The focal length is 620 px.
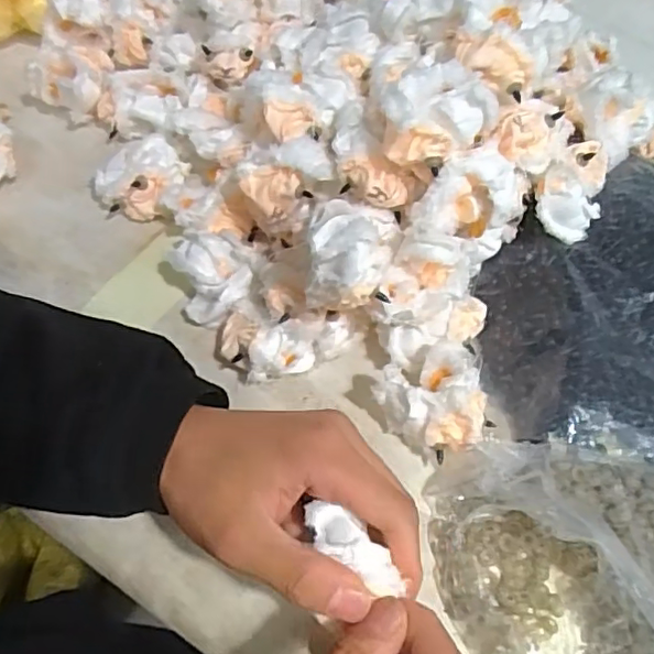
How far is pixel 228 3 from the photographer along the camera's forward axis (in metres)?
0.41

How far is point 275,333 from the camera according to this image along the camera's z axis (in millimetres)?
351

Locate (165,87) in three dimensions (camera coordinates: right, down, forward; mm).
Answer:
(-111, -167, 434)

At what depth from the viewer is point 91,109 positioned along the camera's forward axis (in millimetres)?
446

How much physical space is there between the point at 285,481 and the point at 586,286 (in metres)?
0.21

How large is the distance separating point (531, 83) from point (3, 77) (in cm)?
38.7

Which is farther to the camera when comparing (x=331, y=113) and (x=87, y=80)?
(x=87, y=80)

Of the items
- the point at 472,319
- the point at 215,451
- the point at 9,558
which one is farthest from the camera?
the point at 9,558

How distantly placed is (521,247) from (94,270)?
27.0cm

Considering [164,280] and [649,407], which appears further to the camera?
[164,280]

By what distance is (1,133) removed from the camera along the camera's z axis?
411 millimetres

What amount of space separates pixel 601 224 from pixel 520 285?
0.06 m

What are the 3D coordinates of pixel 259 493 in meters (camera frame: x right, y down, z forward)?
(-0.027, 0.069, 0.264)

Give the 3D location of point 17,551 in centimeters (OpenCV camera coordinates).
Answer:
(-41.6, 30.2, 88.8)

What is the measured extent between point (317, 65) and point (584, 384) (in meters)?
0.25

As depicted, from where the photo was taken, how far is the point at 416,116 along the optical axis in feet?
1.02

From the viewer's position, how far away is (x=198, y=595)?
1.064ft

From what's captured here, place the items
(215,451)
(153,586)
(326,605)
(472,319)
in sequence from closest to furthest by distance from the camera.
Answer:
1. (326,605)
2. (215,451)
3. (153,586)
4. (472,319)

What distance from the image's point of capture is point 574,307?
356mm

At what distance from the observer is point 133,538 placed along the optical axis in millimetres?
336

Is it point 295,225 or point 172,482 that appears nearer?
point 172,482

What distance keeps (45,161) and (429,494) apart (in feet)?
1.13

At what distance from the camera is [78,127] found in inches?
17.88
